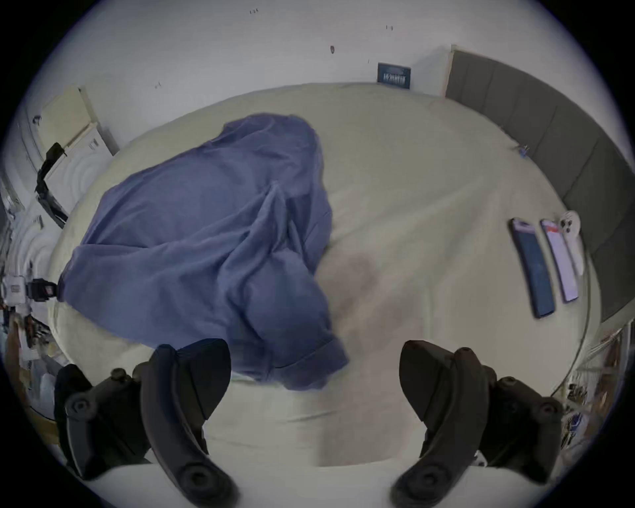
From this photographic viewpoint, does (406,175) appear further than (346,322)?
Yes

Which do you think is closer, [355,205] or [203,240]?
[355,205]

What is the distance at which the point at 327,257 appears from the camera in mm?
167

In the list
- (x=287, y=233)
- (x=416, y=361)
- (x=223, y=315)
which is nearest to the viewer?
(x=416, y=361)

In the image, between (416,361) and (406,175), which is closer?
(416,361)

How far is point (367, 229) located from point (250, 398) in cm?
18.5

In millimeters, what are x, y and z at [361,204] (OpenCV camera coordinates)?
(47, -54, 196)

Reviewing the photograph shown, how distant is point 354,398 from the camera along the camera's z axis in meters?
0.11

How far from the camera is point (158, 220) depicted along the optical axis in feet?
0.86

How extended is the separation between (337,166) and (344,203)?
0.227ft

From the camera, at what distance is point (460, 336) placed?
12.4 centimetres

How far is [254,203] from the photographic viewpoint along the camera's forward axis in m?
0.25

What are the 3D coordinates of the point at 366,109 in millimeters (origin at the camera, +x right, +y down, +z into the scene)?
(116, -340, 348)

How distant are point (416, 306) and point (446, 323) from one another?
0.04 metres

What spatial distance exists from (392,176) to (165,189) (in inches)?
14.90

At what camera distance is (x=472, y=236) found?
0.557 feet

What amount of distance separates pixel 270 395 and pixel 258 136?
0.35 metres

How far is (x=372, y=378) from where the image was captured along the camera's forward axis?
0.384 ft

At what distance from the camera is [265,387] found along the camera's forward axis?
120mm

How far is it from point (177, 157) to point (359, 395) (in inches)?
19.92

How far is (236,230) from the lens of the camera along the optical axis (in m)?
0.23

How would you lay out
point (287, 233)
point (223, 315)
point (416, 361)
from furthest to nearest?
1. point (287, 233)
2. point (223, 315)
3. point (416, 361)

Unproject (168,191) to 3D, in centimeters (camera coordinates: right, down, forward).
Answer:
(-25.6, -10.8, 24.5)
